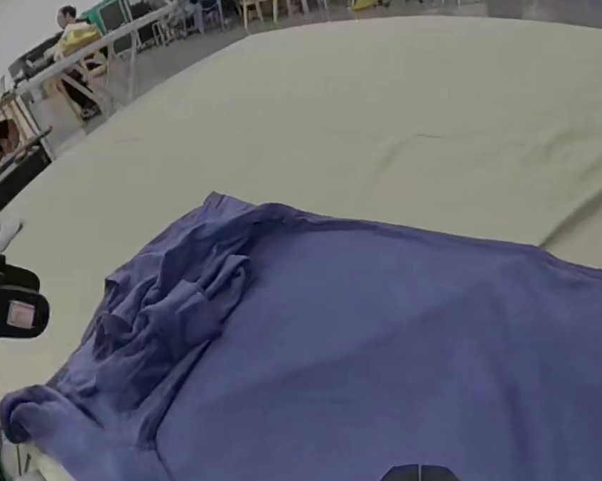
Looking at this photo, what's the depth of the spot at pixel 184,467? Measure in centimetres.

27.8cm

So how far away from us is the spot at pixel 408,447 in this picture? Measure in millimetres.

237mm

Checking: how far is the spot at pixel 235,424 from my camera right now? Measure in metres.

0.293m

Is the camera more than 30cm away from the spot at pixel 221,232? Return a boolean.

true

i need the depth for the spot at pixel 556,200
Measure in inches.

14.6in

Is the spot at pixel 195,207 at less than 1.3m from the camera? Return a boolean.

true

